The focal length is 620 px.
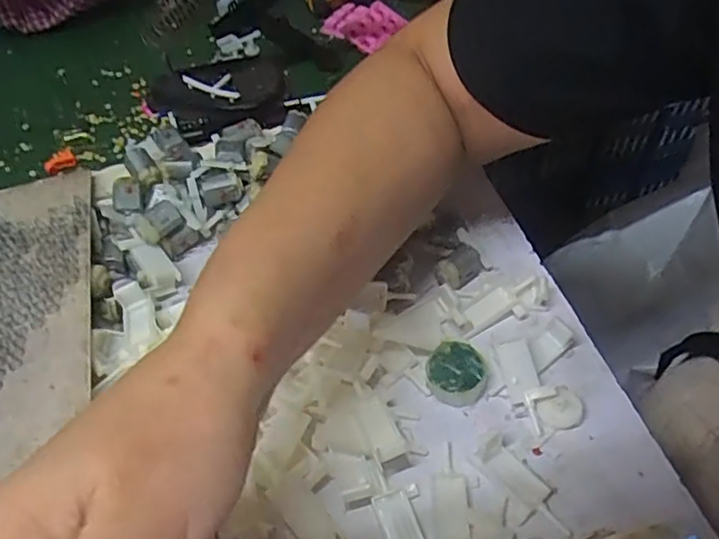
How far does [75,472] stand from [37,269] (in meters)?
0.247

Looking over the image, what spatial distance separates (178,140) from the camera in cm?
46.9

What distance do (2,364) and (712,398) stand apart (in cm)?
42.8

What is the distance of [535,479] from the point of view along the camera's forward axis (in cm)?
31.5

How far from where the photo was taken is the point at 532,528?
30.1cm

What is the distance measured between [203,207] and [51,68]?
0.892 feet

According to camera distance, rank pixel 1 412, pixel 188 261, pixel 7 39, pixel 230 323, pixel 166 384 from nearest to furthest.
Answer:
1. pixel 166 384
2. pixel 230 323
3. pixel 1 412
4. pixel 188 261
5. pixel 7 39

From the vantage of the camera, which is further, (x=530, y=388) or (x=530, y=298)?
(x=530, y=298)

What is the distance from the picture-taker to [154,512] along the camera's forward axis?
0.543 ft

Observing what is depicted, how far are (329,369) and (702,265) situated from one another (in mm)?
541

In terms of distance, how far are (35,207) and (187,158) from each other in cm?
10.7

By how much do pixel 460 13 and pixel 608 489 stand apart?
9.98 inches

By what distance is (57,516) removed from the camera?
16.3 centimetres

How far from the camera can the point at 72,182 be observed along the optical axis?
0.433 meters

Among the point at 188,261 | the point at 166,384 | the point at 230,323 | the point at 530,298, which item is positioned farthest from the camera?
the point at 188,261

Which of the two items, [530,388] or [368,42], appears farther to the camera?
[368,42]

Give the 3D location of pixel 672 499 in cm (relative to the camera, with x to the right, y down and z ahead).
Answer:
(15.5, 11.4, 30.7)

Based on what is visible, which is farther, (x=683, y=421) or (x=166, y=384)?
(x=683, y=421)

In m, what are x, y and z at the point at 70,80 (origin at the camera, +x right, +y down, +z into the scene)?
(-0.261, -0.171, 0.561)

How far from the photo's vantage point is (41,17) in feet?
2.045

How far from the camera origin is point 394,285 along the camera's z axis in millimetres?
382

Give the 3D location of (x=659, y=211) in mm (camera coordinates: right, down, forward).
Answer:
(372, -72, 770)

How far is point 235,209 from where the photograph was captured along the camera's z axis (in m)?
0.436
